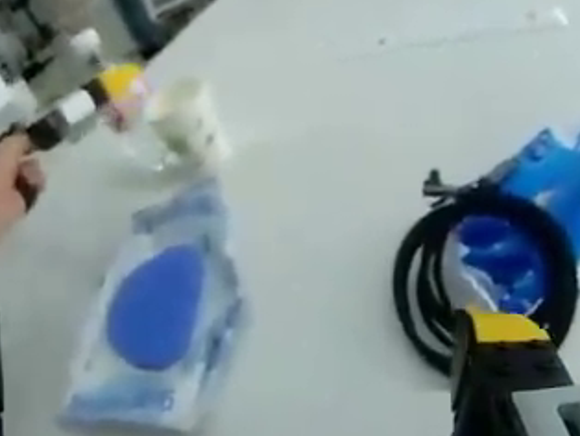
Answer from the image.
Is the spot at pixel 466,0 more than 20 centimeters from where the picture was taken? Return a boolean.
true
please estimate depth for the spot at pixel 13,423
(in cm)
23.9 centimeters
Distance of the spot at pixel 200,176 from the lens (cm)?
38.8 centimeters
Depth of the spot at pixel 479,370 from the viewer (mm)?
82 millimeters
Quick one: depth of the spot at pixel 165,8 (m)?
2.479 meters
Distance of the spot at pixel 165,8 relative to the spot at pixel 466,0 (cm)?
266.6 centimeters
